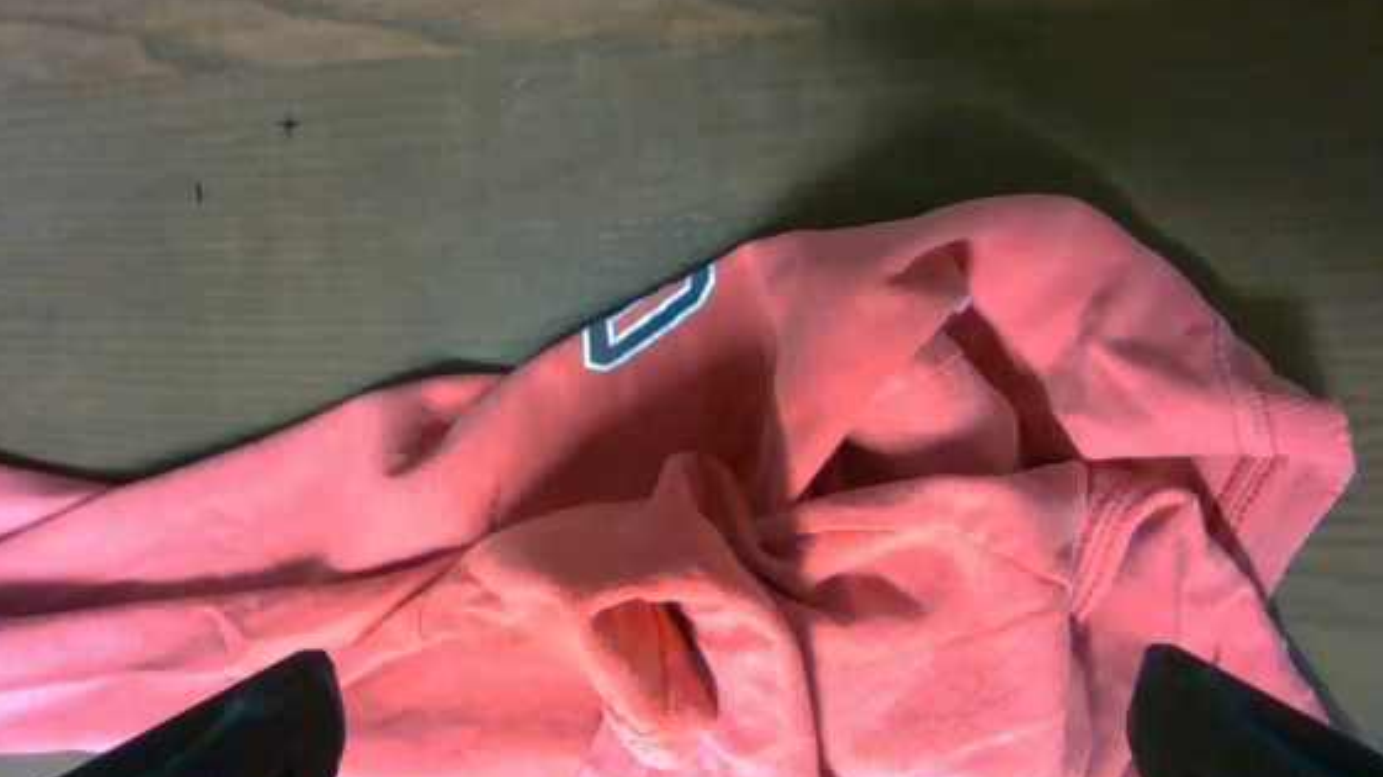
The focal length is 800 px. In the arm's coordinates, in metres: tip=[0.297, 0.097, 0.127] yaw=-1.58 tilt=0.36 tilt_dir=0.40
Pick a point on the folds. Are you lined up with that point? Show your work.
Folds: at (886, 573)
Where the gripper would land: (789, 533)
Error right in the image: about 0.022 m
Error up in the image: about -0.009 m
Image right, in the arm's axes = (cos(yaw), sin(yaw)) = (cos(-1.58), sin(-1.58)) = (-0.009, -1.000)
Image up, in the arm's axes = (-sin(yaw), cos(yaw)) = (1.000, -0.009)
Move = error right * image right + error up * image up = 0.022 * (-0.009, -1.000) + (-0.009) * (1.000, -0.009) = (-0.009, -0.022) m
Goal = tip + move = (0.297, 0.097) + (-0.009, -0.022) = (0.288, 0.075) m
Distance to move = sqrt((-0.009)^2 + (-0.022)^2) = 0.024 m
Lined up (within 0.02 m)? 0.024 >= 0.02, so no
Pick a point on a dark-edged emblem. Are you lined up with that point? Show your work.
Dark-edged emblem: at (644, 321)
Where the gripper would land: (789, 533)
Error right in the image: about -0.044 m
Error up in the image: about 0.050 m
Image right, in the arm's axes = (cos(yaw), sin(yaw)) = (cos(-1.58), sin(-1.58)) = (-0.009, -1.000)
Image up, in the arm's axes = (-sin(yaw), cos(yaw)) = (1.000, -0.009)
Move = error right * image right + error up * image up = -0.044 * (-0.009, -1.000) + 0.050 * (1.000, -0.009) = (0.050, 0.044) m
Goal = tip + move = (0.297, 0.097) + (0.050, 0.044) = (0.347, 0.141) m
Distance to move = sqrt(0.050^2 + 0.044^2) = 0.067 m
Lined up (within 0.02 m)? 0.067 >= 0.02, so no
